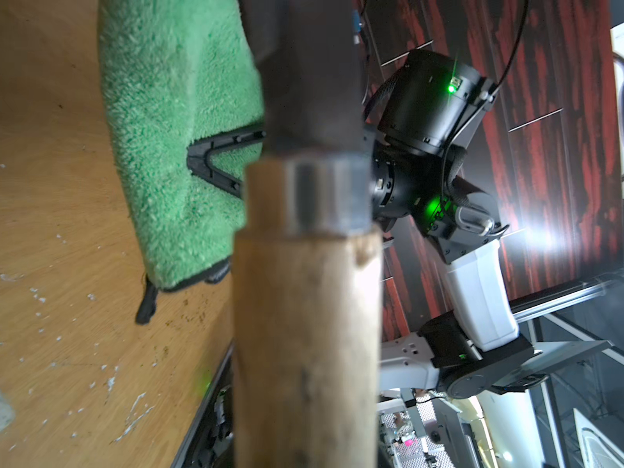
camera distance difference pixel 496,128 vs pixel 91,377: 373 millimeters
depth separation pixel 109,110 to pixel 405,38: 468 millimeters
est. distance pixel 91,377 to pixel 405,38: 742 millimeters
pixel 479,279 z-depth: 284 millimeters
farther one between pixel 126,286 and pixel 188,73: Pixel 126,286
